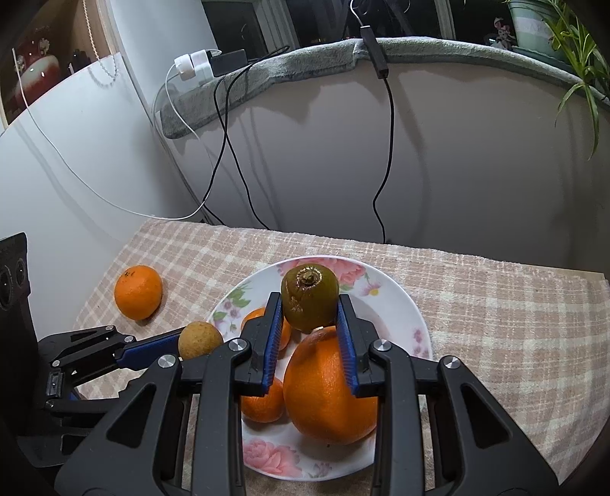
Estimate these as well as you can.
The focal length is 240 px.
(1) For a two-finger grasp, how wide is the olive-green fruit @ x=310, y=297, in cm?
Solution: The olive-green fruit @ x=310, y=297: about 2.7 cm.
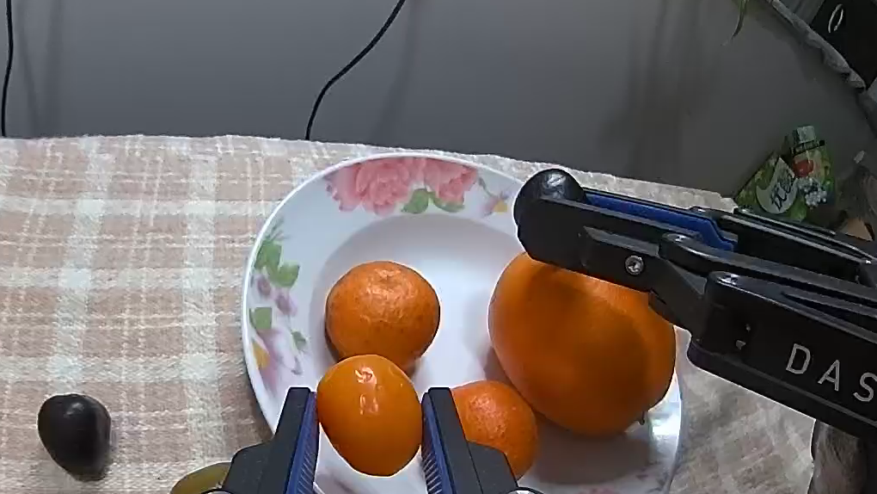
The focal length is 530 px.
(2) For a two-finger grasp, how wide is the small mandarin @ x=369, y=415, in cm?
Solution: The small mandarin @ x=369, y=415: about 2.2 cm.
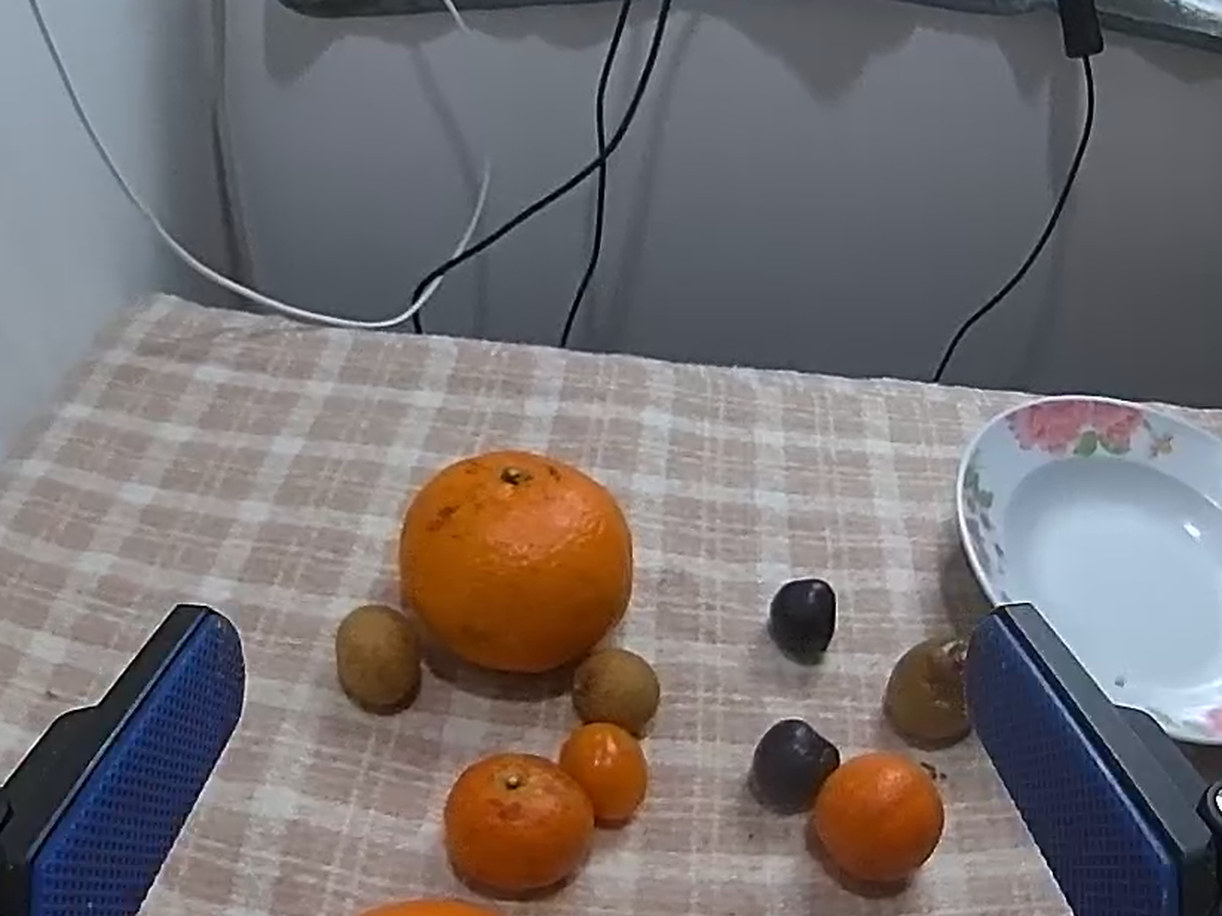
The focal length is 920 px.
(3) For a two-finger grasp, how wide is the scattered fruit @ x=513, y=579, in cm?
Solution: The scattered fruit @ x=513, y=579: about 7.1 cm.
